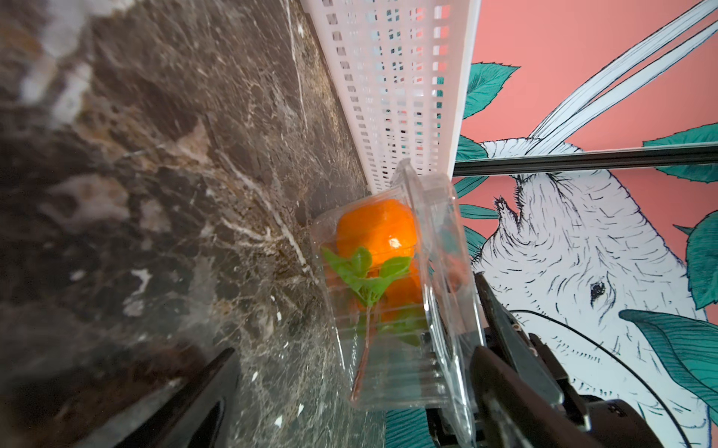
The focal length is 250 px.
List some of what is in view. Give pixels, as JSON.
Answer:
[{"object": "clear lid", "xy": [443, 248]}]

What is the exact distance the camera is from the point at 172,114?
81 millimetres

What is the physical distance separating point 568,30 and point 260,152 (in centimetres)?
56.1

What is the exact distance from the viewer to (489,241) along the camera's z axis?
67.4 centimetres

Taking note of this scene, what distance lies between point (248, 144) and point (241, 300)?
0.07 meters

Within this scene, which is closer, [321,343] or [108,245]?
[108,245]

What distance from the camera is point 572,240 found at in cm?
63.0

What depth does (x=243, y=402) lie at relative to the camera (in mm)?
112

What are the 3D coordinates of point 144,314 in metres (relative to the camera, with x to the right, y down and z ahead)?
(-0.060, 0.026, 0.072)

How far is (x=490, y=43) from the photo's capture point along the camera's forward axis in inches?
17.42

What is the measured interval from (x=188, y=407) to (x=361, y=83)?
21.7cm

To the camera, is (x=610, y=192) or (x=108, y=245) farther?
(x=610, y=192)

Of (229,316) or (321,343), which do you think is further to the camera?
(321,343)

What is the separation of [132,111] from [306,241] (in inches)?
4.63

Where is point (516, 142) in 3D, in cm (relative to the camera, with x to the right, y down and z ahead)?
(42.9, -18.3, 65.7)

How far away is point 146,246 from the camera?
2.87 inches

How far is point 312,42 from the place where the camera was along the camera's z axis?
188 millimetres

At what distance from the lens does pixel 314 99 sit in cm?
19.1
